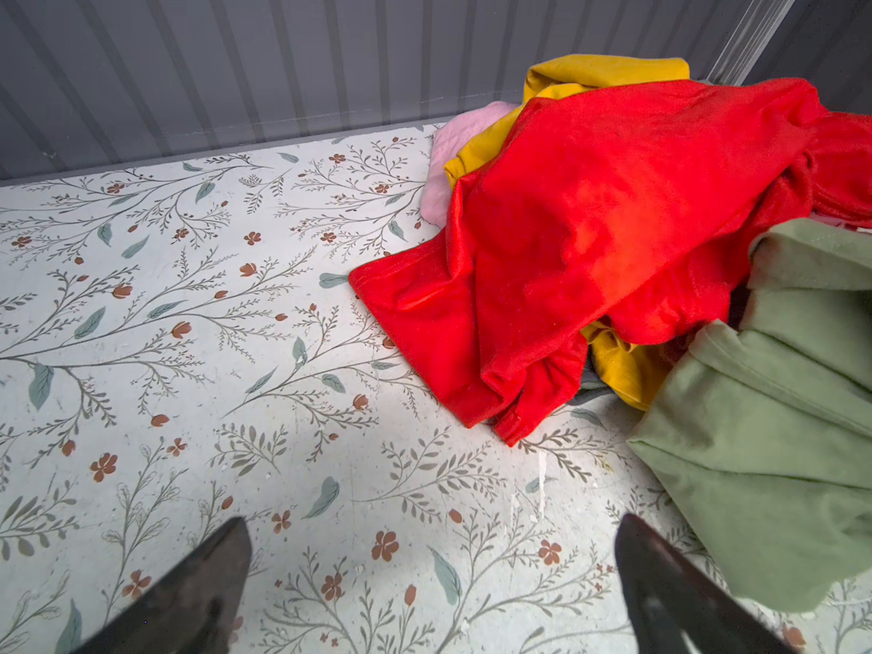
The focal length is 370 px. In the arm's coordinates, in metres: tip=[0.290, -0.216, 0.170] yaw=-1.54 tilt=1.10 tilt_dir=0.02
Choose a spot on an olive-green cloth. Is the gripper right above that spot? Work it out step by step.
Olive-green cloth: pixel (792, 439)
Where the gripper would land: (418, 582)
Error right in the picture ~ 0.199 m
Error up in the picture ~ 0.055 m
Picture right, in the arm's axes = (cos(yaw), sin(yaw)) = (cos(-1.54), sin(-1.54)) = (0.031, -1.000)
Picture up, in the arm's axes = (-sin(yaw), cos(yaw)) = (1.000, 0.031)
Move = error right * picture right + error up * picture up = 0.199 * (0.031, -1.000) + 0.055 * (1.000, 0.031) = (0.061, -0.197) m
Target = tip + move = (0.290, -0.216) + (0.061, -0.197) = (0.351, -0.413) m
Distance to move = sqrt(0.061**2 + (-0.197)**2) = 0.206 m
Lined up (within 0.02 m)? 0.206 >= 0.02, so no
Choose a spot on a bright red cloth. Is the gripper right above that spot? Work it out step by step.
Bright red cloth: pixel (625, 198)
Where the gripper would land: (418, 582)
Error right in the picture ~ 0.125 m
Error up in the picture ~ 0.179 m
Picture right, in the arm's axes = (cos(yaw), sin(yaw)) = (cos(-1.54), sin(-1.54)) = (0.031, -1.000)
Picture up, in the arm's axes = (-sin(yaw), cos(yaw)) = (1.000, 0.031)
Move = error right * picture right + error up * picture up = 0.125 * (0.031, -1.000) + 0.179 * (1.000, 0.031) = (0.183, -0.119) m
Target = tip + move = (0.290, -0.216) + (0.183, -0.119) = (0.473, -0.335) m
Distance to move = sqrt(0.183**2 + (-0.119)**2) = 0.218 m
Lined up (within 0.02 m)? 0.218 >= 0.02, so no
